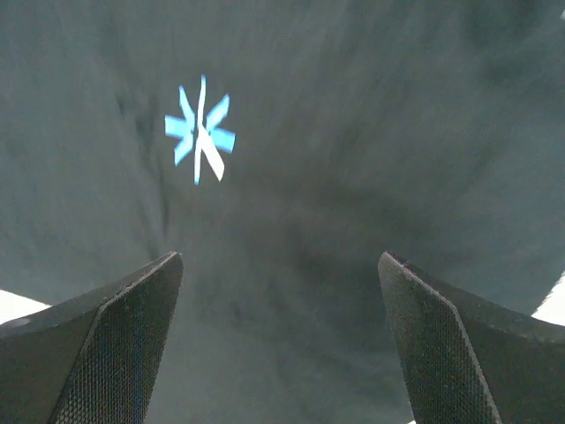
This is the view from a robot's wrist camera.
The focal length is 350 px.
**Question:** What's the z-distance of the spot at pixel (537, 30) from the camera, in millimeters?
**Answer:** The camera is separated from the spot at pixel (537, 30) by 159 millimeters.

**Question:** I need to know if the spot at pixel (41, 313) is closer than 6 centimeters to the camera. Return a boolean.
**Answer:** false

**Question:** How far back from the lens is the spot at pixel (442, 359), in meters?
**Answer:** The spot at pixel (442, 359) has a depth from the camera of 0.089 meters.

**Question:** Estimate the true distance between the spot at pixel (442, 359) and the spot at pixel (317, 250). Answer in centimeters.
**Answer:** The Euclidean distance from the spot at pixel (442, 359) to the spot at pixel (317, 250) measures 12.4 centimeters.

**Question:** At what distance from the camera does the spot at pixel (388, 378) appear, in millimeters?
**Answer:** Along the camera's viewing axis, the spot at pixel (388, 378) is 215 millimeters out.

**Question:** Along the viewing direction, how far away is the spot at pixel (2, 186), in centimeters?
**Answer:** The distance between the lens and the spot at pixel (2, 186) is 26.8 centimeters.

